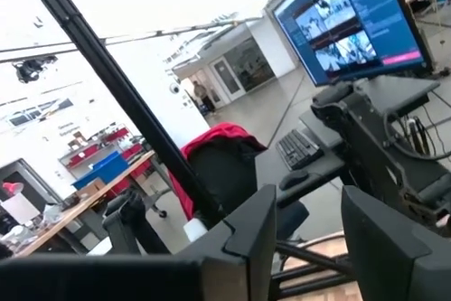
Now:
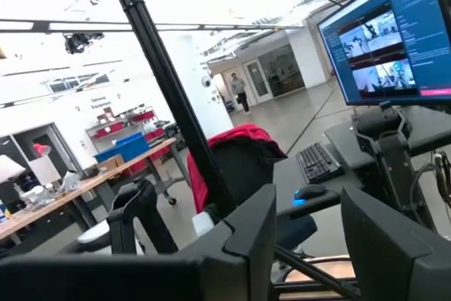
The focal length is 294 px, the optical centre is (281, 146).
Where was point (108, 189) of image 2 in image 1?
[94, 215]
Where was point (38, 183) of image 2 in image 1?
[16, 222]
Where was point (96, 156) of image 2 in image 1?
[74, 184]
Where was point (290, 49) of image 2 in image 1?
[254, 41]
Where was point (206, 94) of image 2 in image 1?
[177, 100]
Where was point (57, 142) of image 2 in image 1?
[30, 177]
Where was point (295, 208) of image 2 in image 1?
[284, 196]
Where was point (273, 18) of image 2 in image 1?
[231, 13]
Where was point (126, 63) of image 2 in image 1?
[87, 84]
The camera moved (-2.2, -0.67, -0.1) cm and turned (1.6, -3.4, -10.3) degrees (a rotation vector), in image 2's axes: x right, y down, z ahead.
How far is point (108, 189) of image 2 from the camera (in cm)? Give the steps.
Match in image 1: (94, 215)
Lens distortion: small
Corrected for the turn = (94, 215) rotated by (-1.6, 3.4, 10.3) degrees = (107, 189)
Shift in x = 107 - 108 = -1 px, too small to triangulate
Depth by eye ≈ 335.5 cm
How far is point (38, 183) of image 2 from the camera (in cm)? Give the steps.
Match in image 1: (16, 222)
Lens distortion: small
Corrected for the turn = (16, 222) rotated by (-1.6, 3.4, 10.3) degrees = (35, 182)
Shift in x = 35 - 38 = -3 px, too small to triangulate
Depth by eye ≈ 262.6 cm
